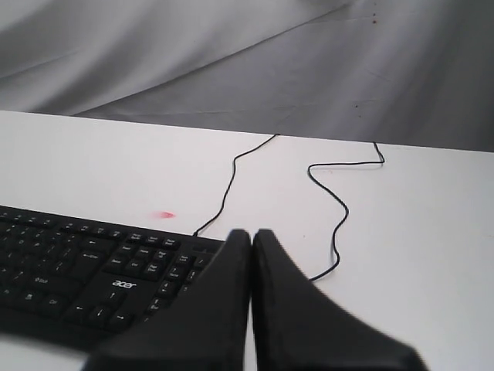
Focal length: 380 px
<question>Aligning with the keyboard located at (81, 280). Lateral correction? Vertical correction?</question>
<answer>0.146 m left, 0.138 m down</answer>
<question>For alignment with the key located at (88, 262), would you move the gripper left or right?</question>
<answer>left</answer>
<question>After a 0.077 m push forward along its pointing axis, is the end effector still shy of the keyboard located at (81, 280)? Return a boolean.</question>
<answer>true</answer>
